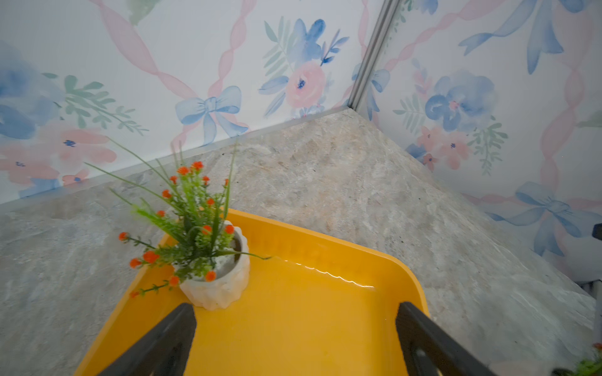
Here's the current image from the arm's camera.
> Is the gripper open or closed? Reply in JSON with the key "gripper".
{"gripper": "open"}
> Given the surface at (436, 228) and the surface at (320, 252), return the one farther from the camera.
The surface at (436, 228)
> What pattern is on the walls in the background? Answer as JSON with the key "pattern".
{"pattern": "pink and blue flowers with ribbons and bows"}
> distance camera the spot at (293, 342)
28 cm
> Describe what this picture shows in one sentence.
A small potted plant with thin green leaves and orange-red tips stands at the corner of a yellow tray-like object on a grey surface, with two dark gripper fingers at the bottom and flowery walls behind.
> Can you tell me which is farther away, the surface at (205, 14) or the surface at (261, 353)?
The surface at (205, 14)
